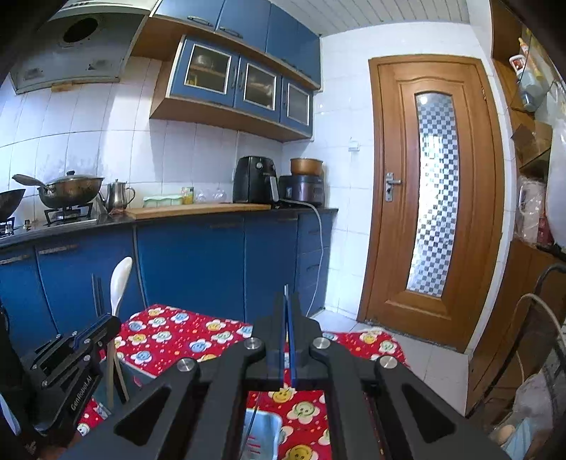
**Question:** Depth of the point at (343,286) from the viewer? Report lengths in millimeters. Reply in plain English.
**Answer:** The range from the camera to the point at (343,286) is 1528 mm.

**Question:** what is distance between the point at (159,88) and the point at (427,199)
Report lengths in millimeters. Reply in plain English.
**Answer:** Between the point at (159,88) and the point at (427,199), the distance is 1631 mm.

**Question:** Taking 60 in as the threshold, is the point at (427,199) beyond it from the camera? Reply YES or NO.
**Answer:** NO

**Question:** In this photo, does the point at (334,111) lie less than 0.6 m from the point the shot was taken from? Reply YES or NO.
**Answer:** NO

